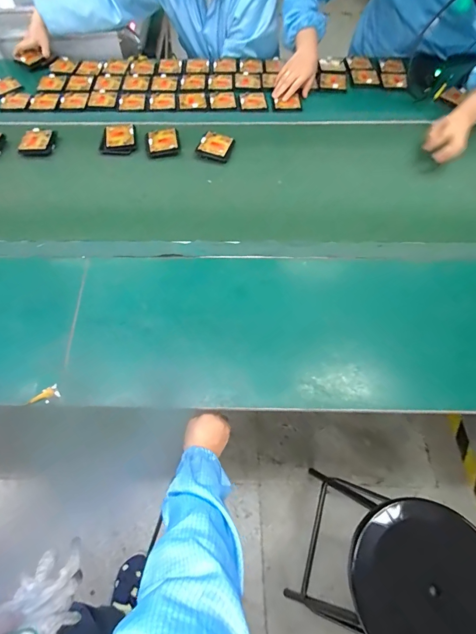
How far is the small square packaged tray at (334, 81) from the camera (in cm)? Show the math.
Edges: (319, 81), (347, 83)
Real size ~ 8.2 cm
Size in pixels = sqrt((347 - 319)**2 + (83 - 81)**2) = 28 px
Focal length ~ 340 px
Distance = focal length * real size / size in pixels = 340 * 8.2 / 28 = 99.6 cm
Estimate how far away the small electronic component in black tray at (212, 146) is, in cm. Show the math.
Edges: (198, 143), (231, 151)
Real size ~ 8.3 cm
Size in pixels = sqrt((231 - 198)**2 + (151 - 143)**2) = 34 px
Distance = focal length * real size / size in pixels = 340 * 8.3 / 34 = 83.0 cm
